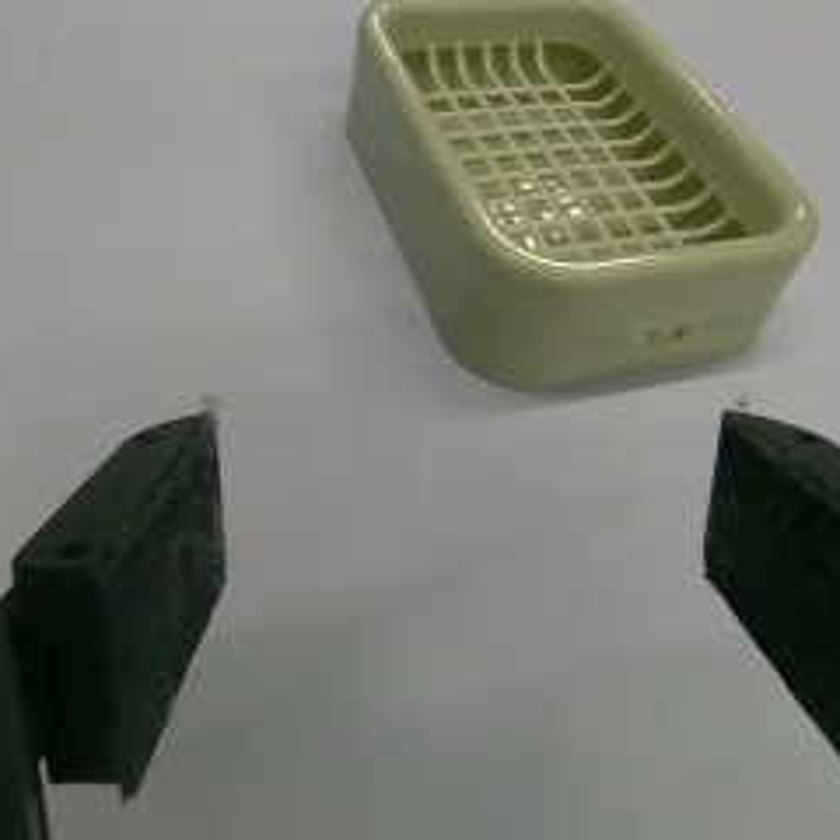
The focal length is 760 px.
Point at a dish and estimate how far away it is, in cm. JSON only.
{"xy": [575, 194], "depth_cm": 19.2}
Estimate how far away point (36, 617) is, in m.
0.07
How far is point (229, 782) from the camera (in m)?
0.12
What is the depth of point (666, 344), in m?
0.17
